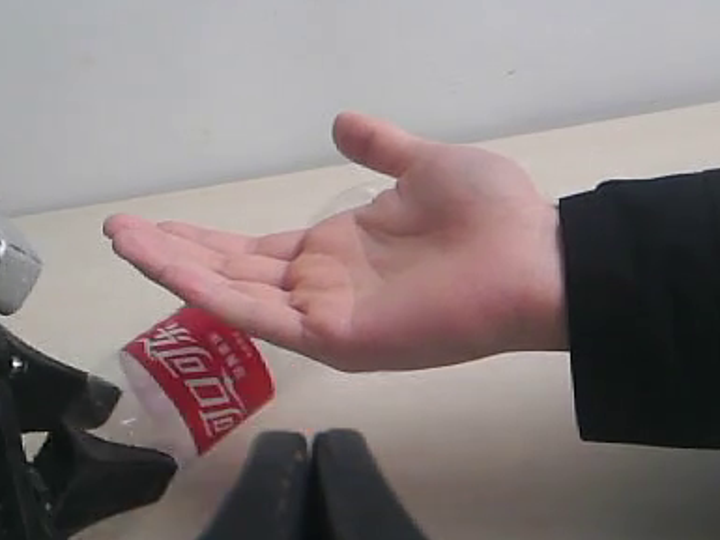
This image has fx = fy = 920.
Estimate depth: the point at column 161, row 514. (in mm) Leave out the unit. 439
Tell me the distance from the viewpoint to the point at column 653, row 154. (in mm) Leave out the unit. 586
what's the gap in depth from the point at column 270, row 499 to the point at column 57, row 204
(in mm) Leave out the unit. 703
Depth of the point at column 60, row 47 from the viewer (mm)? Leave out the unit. 701
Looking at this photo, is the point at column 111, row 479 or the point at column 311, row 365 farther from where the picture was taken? point at column 311, row 365
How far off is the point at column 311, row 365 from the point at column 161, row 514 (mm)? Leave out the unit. 114
